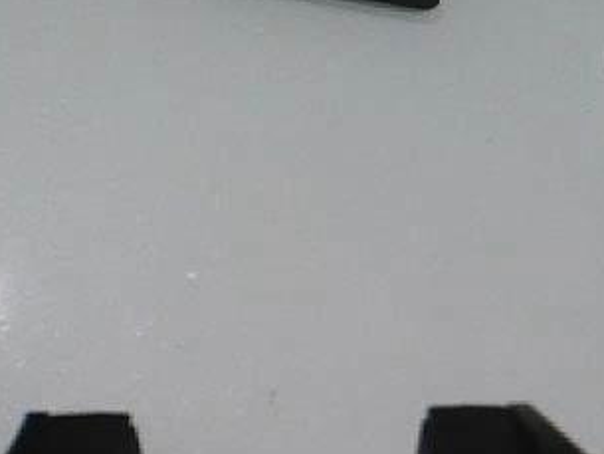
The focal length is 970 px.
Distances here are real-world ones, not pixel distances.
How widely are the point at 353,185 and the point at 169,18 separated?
0.467 ft

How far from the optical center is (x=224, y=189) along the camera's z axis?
1.497 ft

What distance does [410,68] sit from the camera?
523 millimetres

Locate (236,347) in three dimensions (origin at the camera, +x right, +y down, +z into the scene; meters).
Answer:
(-0.027, 0.051, 0.407)

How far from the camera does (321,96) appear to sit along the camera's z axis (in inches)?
19.75

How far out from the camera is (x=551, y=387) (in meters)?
0.42

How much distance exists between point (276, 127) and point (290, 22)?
3.07 inches

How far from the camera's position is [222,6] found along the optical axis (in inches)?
20.92

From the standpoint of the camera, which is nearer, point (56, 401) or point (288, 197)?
point (56, 401)

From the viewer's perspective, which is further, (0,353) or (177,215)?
(177,215)

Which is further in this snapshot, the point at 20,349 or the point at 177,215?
the point at 177,215

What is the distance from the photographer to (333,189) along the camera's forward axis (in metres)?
0.47

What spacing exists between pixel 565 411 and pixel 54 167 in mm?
250

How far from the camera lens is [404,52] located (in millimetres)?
530

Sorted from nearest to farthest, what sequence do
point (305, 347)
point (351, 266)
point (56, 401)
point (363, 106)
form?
1. point (56, 401)
2. point (305, 347)
3. point (351, 266)
4. point (363, 106)

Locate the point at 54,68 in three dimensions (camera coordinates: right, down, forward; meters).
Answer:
(-0.125, -0.080, 0.487)

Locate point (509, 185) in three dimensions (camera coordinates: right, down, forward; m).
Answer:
(0.102, -0.020, 0.483)

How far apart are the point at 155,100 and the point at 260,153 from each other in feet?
0.20

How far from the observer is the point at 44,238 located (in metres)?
0.42

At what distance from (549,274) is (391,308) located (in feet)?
0.26

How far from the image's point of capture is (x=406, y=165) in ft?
1.58

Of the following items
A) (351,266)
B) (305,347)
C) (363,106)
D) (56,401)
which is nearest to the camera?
(56,401)

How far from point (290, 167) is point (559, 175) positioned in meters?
0.14
